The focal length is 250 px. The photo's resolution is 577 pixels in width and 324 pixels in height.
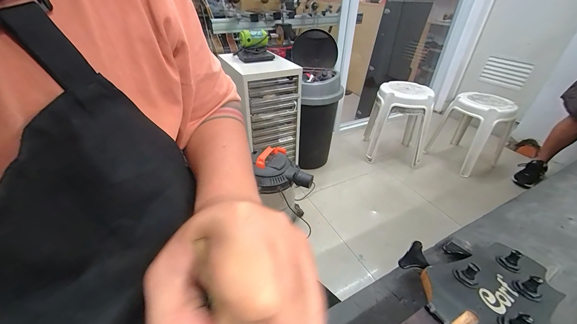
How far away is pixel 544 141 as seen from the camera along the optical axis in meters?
1.64

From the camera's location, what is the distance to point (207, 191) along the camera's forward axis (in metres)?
0.23

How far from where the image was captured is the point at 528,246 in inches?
10.77

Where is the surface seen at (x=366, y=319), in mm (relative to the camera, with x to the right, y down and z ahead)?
(67, 135, 210)

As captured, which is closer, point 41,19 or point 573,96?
point 41,19

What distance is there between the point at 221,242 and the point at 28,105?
0.14 metres

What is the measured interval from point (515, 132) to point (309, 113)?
159.8 cm

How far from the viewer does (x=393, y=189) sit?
1491mm

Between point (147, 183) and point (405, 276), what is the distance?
0.836ft

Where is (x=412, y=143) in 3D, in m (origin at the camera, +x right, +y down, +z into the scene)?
(0.944, -0.141, 1.858)

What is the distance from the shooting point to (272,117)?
1213mm

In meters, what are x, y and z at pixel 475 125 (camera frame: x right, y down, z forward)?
(1.620, -0.318, 2.122)

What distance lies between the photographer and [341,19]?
1.67m

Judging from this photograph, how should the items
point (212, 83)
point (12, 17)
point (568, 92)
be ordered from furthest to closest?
point (568, 92) → point (212, 83) → point (12, 17)

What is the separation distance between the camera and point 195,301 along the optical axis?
0.13m

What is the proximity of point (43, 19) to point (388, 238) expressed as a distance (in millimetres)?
1409

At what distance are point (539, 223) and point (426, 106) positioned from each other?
1271 millimetres

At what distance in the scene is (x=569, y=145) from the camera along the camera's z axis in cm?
141.1

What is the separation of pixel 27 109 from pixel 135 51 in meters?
0.08

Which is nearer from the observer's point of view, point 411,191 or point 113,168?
point 113,168

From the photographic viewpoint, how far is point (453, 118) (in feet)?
7.43

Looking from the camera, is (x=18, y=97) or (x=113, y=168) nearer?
(x=18, y=97)

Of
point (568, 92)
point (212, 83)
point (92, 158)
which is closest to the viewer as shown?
point (92, 158)
